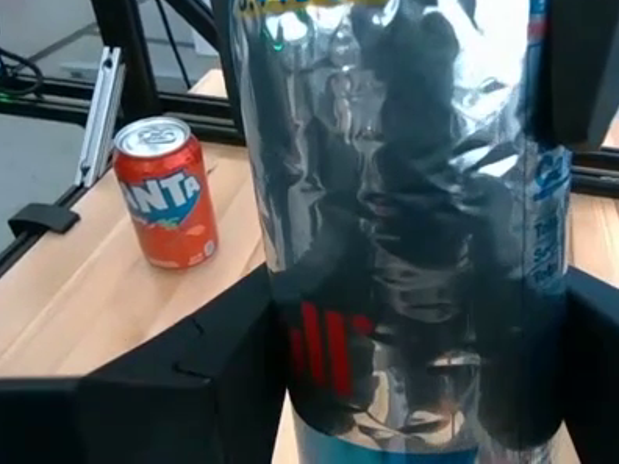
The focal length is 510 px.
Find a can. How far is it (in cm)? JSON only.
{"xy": [158, 149], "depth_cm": 37.6}
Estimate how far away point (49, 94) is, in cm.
65.5
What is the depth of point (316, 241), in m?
0.072
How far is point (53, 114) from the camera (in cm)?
62.7
